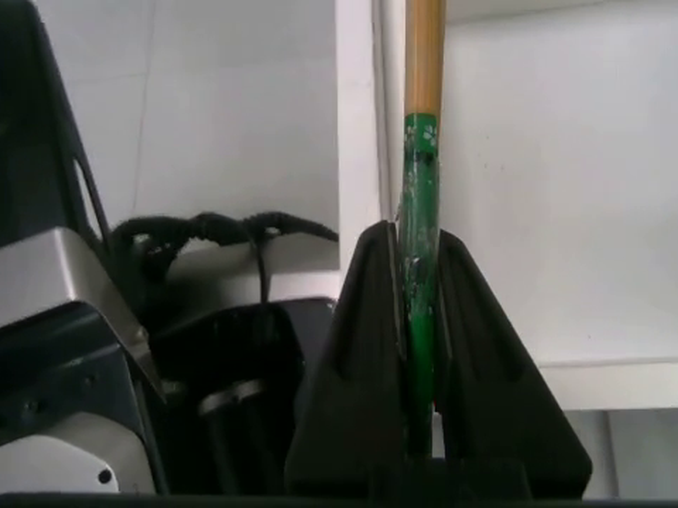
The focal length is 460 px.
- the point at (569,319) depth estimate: 33 cm
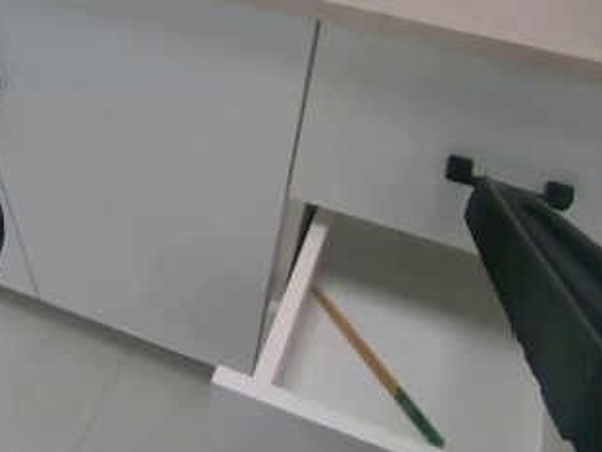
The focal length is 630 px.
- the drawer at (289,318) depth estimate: 64 cm
